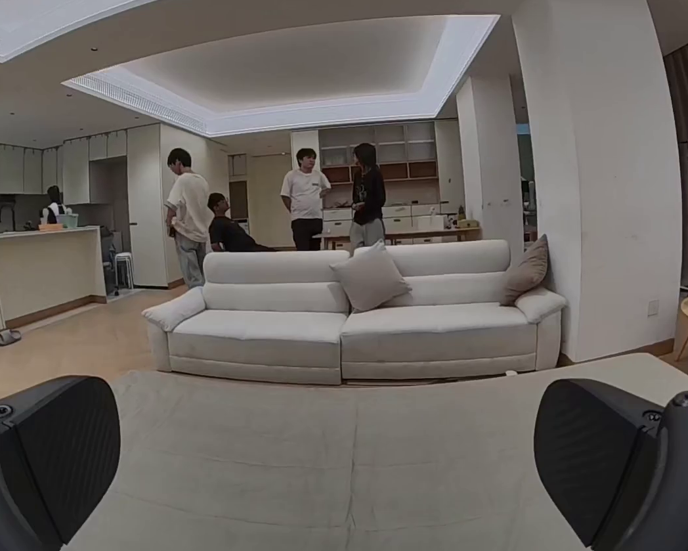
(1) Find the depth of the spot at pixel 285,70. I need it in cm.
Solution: 381.2 centimetres.
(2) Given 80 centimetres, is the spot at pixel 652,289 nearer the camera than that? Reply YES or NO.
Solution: NO.
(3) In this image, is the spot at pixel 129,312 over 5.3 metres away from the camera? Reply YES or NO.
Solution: NO.
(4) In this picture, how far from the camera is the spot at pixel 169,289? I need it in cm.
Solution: 500.8 centimetres.
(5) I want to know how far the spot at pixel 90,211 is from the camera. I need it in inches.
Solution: 198.6 inches.
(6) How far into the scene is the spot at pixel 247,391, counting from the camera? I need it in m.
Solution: 1.247 metres.
